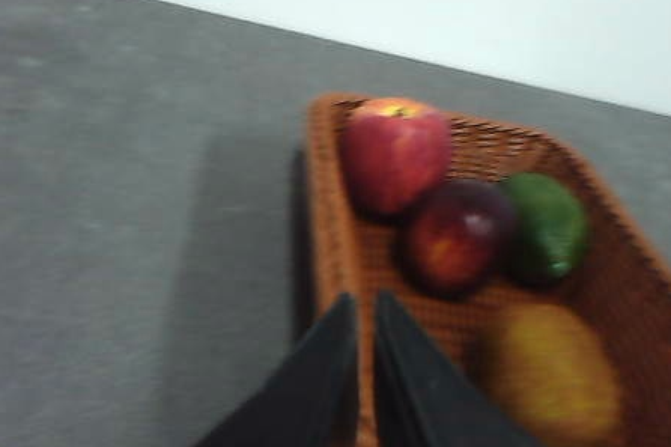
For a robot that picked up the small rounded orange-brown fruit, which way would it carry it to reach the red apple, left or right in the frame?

left

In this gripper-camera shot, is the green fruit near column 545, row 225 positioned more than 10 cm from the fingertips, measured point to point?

yes

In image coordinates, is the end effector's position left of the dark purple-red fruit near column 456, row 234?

yes

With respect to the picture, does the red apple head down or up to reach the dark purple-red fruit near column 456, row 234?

down

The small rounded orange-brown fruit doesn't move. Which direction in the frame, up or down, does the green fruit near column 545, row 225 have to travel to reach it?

down

